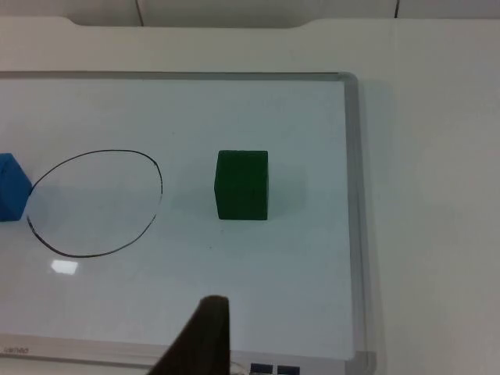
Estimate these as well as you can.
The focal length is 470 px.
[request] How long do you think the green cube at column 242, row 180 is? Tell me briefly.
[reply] Around 6.7 centimeters, longest side.
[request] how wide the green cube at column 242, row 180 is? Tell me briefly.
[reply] It measures about 4.8 centimeters.
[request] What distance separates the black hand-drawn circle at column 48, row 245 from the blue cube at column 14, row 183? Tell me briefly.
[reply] About 7.6 centimeters, straight-line.
